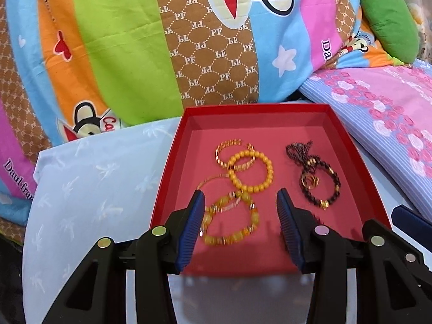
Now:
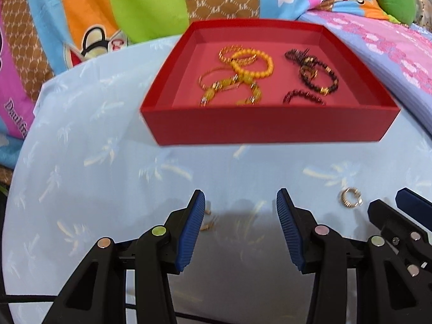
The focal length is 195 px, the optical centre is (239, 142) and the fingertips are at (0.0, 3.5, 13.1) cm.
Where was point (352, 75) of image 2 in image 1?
[356, 180]
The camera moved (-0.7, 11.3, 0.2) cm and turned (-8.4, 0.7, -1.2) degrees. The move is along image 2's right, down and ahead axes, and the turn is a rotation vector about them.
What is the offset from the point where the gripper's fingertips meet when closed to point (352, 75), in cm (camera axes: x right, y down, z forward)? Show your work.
Match in image 1: (356, 180)
Lens distortion: too large to triangulate
Depth by eye ≈ 22.7 cm
Right of the camera ≈ 15.8 cm
Down from the camera ≈ -9.3 cm
Offset = (right, down, depth) − fingertips = (15.8, -9.3, 22.7) − (0.0, 3.5, 13.1) = (15.8, -12.8, 9.6) cm
Between the fingers? no
